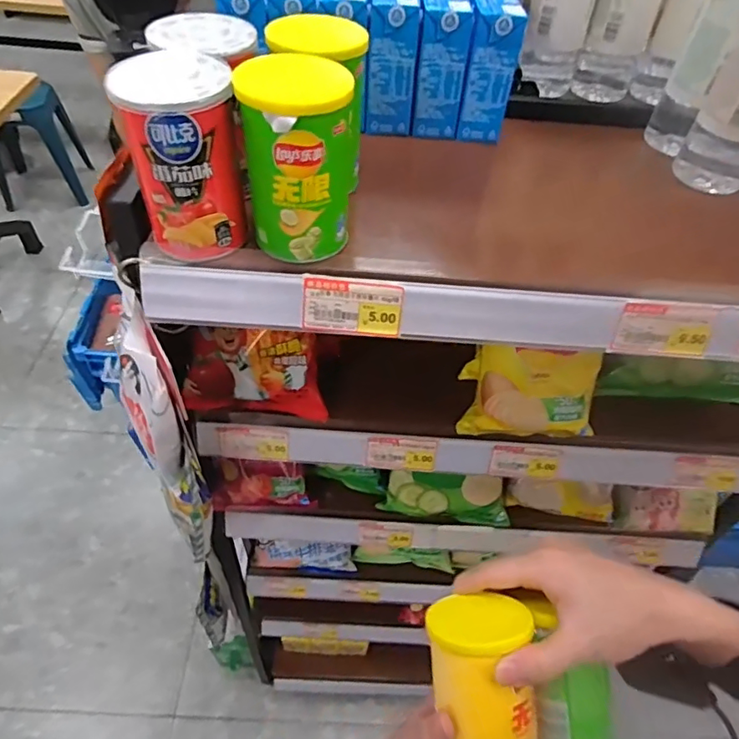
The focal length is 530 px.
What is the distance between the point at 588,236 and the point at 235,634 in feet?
3.682

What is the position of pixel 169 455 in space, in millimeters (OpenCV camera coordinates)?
(-171, 73, 452)

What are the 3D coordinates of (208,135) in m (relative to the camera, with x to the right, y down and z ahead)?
(-0.094, -0.136, 0.308)

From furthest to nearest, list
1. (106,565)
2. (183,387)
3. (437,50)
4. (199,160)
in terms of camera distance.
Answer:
(106,565) → (183,387) → (437,50) → (199,160)

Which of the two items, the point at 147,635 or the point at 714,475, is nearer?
the point at 714,475

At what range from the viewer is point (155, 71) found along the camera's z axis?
0.973 feet

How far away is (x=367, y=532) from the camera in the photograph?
0.679 m

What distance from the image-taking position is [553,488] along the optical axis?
660 millimetres

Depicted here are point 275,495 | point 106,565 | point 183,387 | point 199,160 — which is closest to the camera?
point 199,160

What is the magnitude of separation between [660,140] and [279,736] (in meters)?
1.475

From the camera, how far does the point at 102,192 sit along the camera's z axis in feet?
1.274

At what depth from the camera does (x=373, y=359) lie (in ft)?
1.916

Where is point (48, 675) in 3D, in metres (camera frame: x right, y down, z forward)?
(-0.835, 0.796, 1.380)

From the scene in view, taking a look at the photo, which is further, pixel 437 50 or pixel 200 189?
pixel 437 50

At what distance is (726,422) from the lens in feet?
2.027

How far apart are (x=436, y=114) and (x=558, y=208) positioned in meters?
0.312

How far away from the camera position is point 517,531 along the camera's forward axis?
0.674 meters

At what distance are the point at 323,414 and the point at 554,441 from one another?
230mm

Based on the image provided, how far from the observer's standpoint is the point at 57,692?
1.358 m

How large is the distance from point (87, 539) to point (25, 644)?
0.946 ft

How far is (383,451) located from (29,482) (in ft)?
4.935

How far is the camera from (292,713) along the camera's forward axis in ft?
4.437

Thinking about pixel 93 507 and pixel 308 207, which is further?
pixel 93 507
